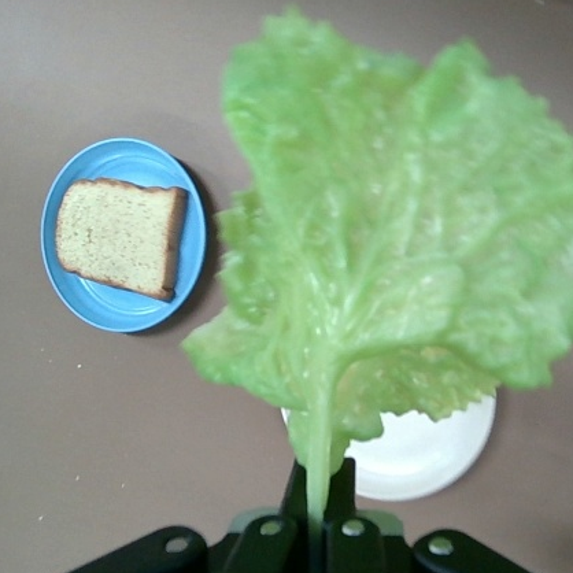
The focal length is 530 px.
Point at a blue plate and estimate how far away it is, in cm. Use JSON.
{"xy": [135, 161], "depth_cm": 54.1}
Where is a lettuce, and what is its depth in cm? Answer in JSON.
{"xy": [421, 254], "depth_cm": 12.1}
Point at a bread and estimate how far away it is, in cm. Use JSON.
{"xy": [119, 229], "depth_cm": 54.3}
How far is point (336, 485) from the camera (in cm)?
14.0
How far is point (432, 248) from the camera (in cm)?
12.1
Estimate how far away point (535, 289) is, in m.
0.123
